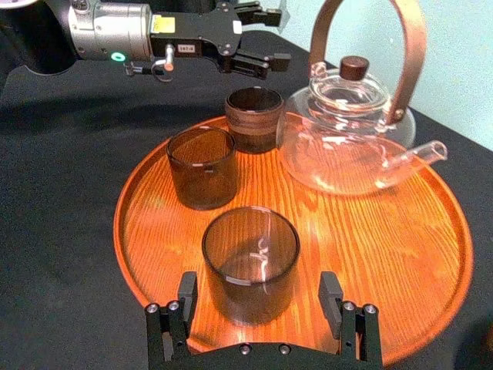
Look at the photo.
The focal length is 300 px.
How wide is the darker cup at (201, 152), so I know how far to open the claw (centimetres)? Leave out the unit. 6
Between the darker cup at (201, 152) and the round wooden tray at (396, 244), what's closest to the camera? round wooden tray
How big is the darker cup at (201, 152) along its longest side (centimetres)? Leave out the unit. 9
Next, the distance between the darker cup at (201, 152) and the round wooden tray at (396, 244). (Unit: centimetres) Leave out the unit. 22
